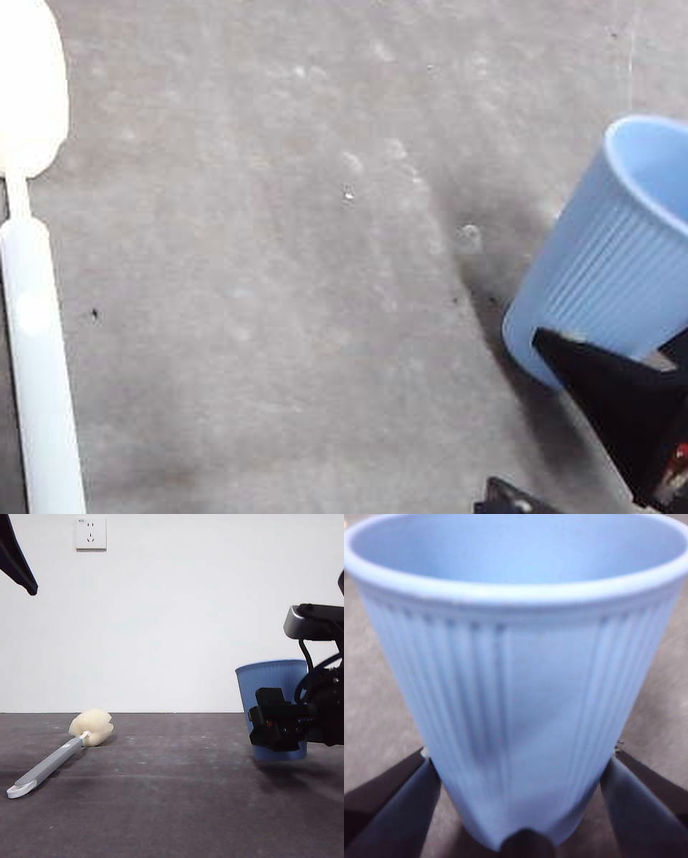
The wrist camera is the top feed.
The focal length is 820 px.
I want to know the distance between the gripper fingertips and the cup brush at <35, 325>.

I estimate 18.3 centimetres.

